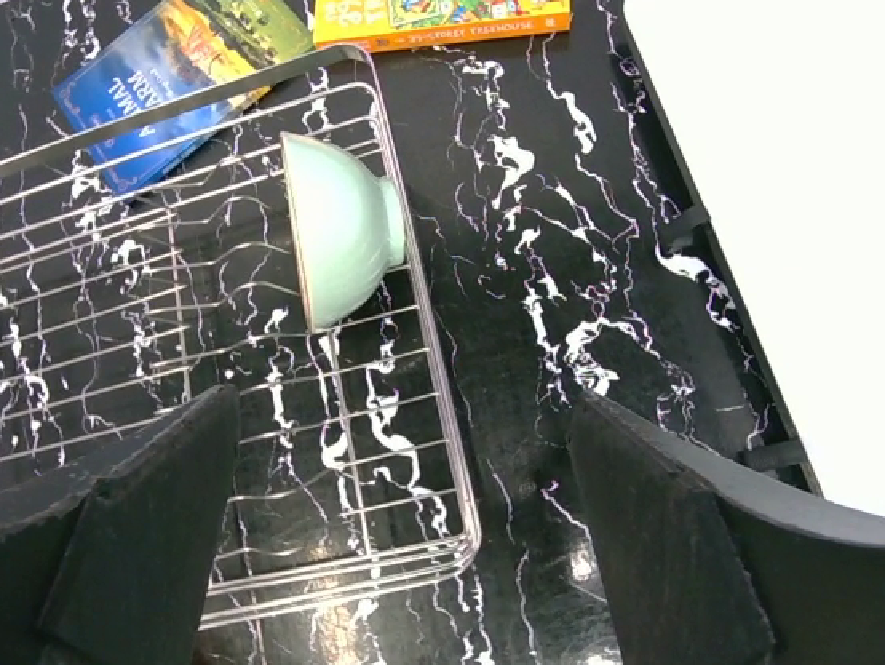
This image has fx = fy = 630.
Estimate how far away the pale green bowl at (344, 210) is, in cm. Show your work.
True size ~ 8.9 cm
Opposite edges: (336, 148), (359, 306)
Apparent size = sqrt((359 - 336)**2 + (306 - 148)**2) = 160 px
Depth = focal length * true size / apparent size = 630 * 8.9 / 160 = 35.0 cm
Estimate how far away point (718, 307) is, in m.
0.395
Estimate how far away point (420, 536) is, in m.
0.401
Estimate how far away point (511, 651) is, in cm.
37.4
